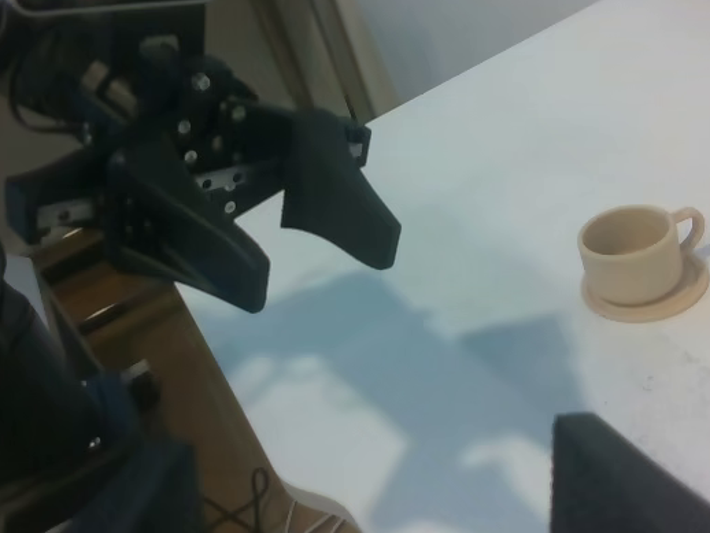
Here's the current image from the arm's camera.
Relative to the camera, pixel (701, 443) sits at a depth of 0.420 metres.
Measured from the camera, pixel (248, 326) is 0.641 metres away.
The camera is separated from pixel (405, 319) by 0.582 metres.
